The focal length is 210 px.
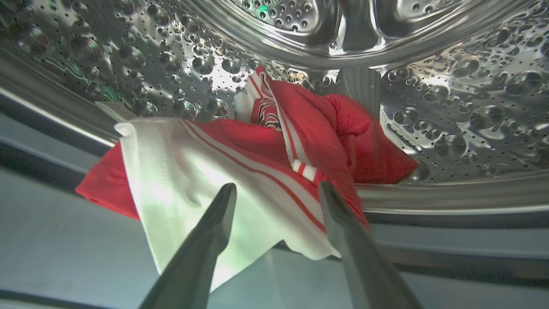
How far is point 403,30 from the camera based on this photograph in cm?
27.7

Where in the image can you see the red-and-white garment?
(206, 172)
